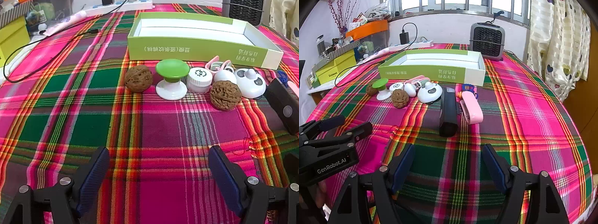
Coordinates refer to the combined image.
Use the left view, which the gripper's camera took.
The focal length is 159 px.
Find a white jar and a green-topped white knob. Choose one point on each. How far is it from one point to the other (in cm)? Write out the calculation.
White jar: at (199, 80), depth ≈ 15.6 cm
Green-topped white knob: at (172, 78), depth ≈ 15.0 cm
Offset in the image plane ≈ 2.8 cm
Depth offset = 15.6 - 15.0 = 0.6 cm
Straight-line distance = √(offset in the image plane² + depth offset²) = √(2.8² + 0.6²) = 2.9 cm
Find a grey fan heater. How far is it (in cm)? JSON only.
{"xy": [243, 1], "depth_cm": 28.8}
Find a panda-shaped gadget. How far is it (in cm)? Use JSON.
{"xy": [250, 84], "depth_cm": 15.7}
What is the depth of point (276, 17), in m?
0.538
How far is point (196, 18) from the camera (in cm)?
29.0
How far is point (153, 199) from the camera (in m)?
0.096
